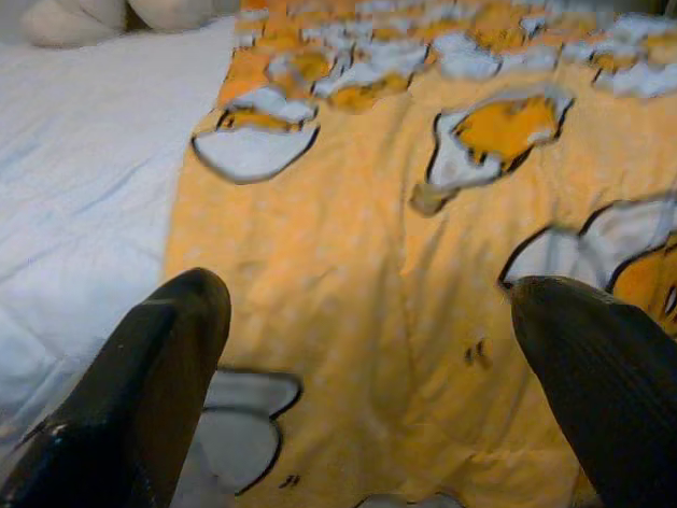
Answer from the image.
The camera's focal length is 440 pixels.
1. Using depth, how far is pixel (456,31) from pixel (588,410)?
949 millimeters
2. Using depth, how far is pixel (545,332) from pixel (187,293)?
72 millimeters
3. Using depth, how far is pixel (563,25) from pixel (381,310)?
845 millimeters
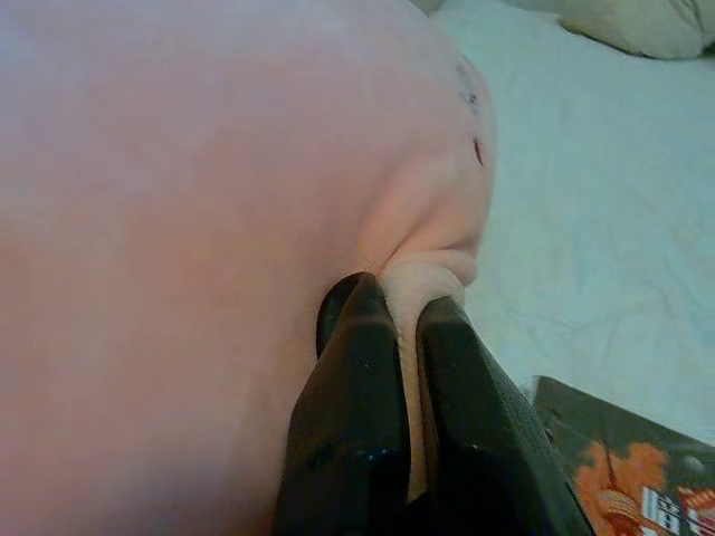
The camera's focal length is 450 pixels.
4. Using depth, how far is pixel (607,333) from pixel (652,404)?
53 millimeters
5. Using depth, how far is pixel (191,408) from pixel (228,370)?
8 millimeters
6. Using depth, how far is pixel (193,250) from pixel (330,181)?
36 millimeters
